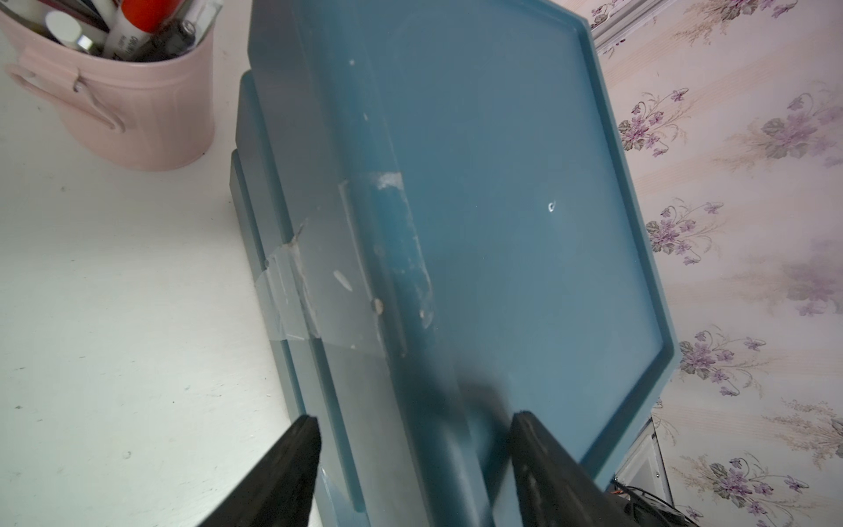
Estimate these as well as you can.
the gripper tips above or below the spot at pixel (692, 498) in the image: above
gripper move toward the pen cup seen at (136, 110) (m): 0.16 left, then 0.08 up, then 0.12 forward
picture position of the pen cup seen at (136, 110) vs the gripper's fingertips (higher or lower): higher
